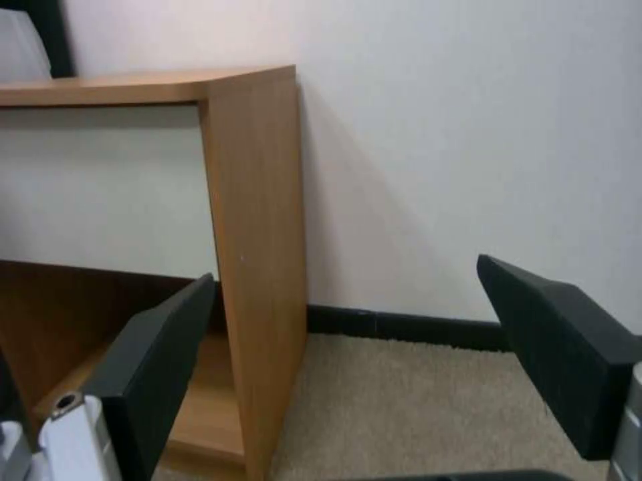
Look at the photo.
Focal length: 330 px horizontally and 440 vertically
**Question:** what's the gap in depth from the point at 146,170 to the point at 66,339
Answer in cm.
**Answer:** Approx. 22.5 cm

**Question:** How far does the point at 475,33 lie from the point of view of this shot, in cm?
**Answer:** Approx. 54.1 cm

**Question:** the depth at the point at 76,226, in cm?
**Answer:** Approx. 39.3 cm

**Question:** Between the point at 173,381 and the point at 17,43, which is further from where the shot was taken?
**Answer:** The point at 17,43

**Question:** the depth at the point at 614,58, in cm?
**Answer:** Approx. 51.6 cm

**Question:** The point at 66,339 to the point at 475,33, how far, in cm?
**Answer:** Approx. 81.9 cm

